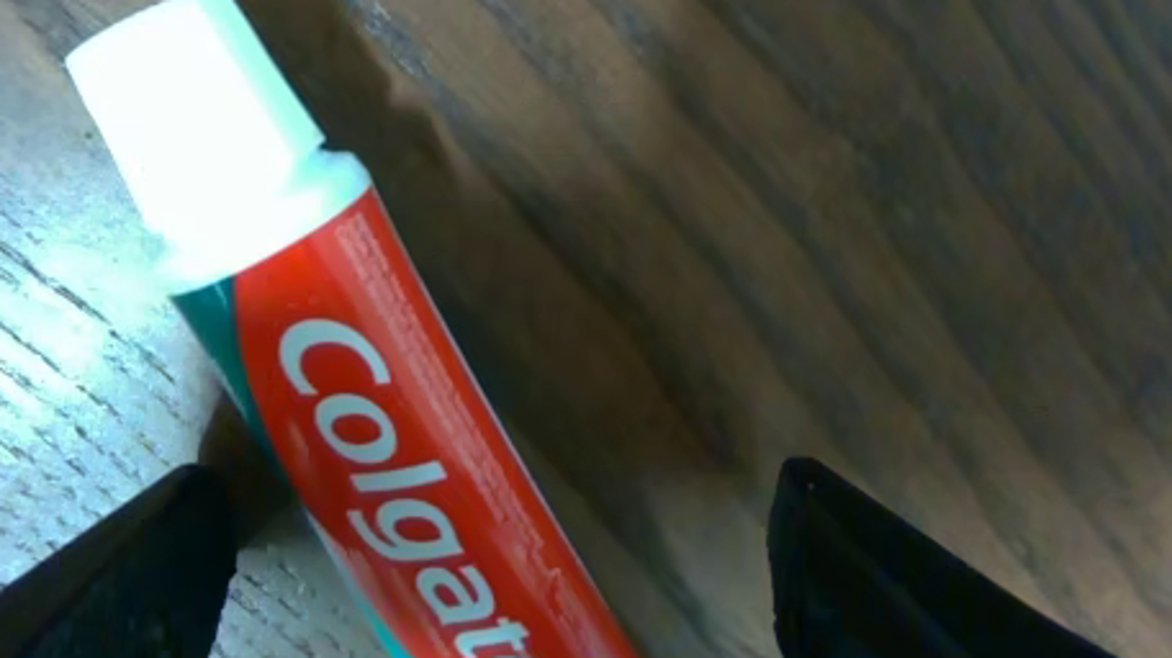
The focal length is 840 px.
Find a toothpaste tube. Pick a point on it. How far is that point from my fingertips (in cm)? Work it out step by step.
Where the fingertips would meet: pixel (471, 505), depth ≈ 9.5 cm
Toothpaste tube: pixel (304, 302), depth ≈ 7.1 cm
Forward = object depth − fingertip depth = 7.1 − 9.5 = -2.4 cm
Right of the fingertips ≈ -1.4 cm
Down from the fingertips ≈ -2.6 cm
Distance = √(forward² + right² + down²) = √((-2.4)² + (-1.4)² + (-2.6)²) = 3.8 cm
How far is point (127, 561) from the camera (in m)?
0.070
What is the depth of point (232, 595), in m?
0.100
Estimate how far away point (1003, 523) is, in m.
0.106
